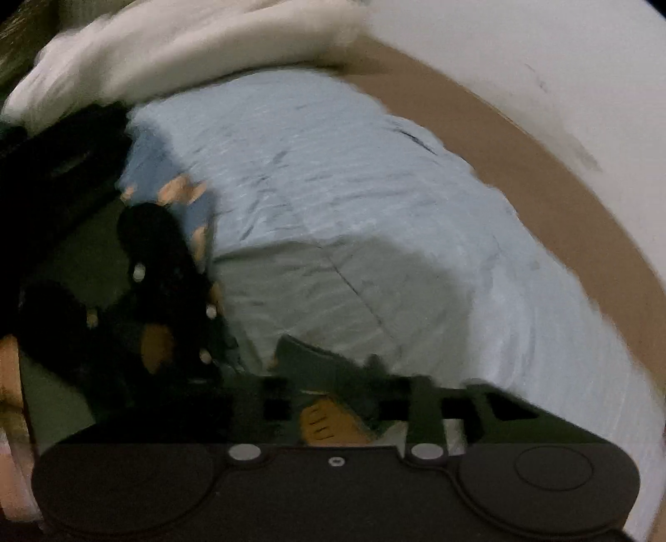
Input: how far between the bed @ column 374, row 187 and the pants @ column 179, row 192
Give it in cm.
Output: 25.2 cm
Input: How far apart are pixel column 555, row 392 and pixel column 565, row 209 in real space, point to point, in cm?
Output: 61.4 cm
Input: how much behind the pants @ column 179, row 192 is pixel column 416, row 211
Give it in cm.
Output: 8.4 cm
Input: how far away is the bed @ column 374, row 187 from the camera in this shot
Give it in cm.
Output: 40.7 cm
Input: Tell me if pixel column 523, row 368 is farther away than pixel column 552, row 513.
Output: yes
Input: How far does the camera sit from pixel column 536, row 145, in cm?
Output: 85.0 cm
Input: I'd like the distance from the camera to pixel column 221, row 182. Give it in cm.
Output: 36.5 cm
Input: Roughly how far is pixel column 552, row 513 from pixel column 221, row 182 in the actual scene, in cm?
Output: 41.8 cm
